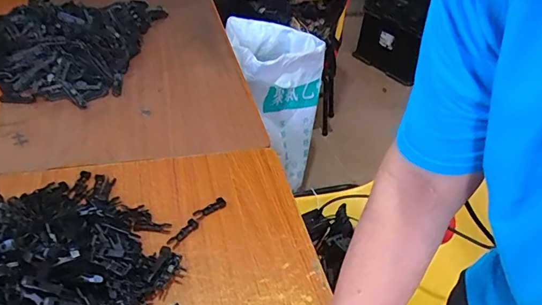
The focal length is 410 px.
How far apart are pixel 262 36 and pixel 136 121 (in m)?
0.651

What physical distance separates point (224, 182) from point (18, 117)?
418 mm

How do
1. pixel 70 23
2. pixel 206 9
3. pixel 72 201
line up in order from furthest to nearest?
pixel 206 9 > pixel 70 23 > pixel 72 201

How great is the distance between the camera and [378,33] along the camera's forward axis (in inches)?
89.22

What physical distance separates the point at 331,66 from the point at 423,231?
1237mm

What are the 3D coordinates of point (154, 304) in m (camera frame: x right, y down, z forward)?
(-0.148, 0.193, 0.507)

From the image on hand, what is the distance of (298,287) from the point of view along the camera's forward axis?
1.785 ft

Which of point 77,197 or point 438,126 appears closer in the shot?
point 438,126

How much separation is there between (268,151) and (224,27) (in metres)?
0.661

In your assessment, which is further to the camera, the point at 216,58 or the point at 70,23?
the point at 216,58

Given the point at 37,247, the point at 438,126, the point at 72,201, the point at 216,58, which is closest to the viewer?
the point at 438,126

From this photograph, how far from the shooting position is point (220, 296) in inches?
20.54

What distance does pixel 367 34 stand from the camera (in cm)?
230.7

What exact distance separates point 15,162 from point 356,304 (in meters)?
0.590

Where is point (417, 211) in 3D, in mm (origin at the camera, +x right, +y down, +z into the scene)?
(133, 54, 379)

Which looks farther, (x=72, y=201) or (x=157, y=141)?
(x=157, y=141)

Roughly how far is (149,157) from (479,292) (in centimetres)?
53.2

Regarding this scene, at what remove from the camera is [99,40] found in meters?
0.909

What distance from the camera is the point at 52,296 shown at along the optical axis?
421 mm

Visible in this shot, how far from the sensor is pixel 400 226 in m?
0.376

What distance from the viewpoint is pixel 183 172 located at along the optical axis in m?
0.681

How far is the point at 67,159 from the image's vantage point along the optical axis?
66.8cm

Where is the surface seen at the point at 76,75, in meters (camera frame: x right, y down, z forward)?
(-0.405, -0.161, 0.834)
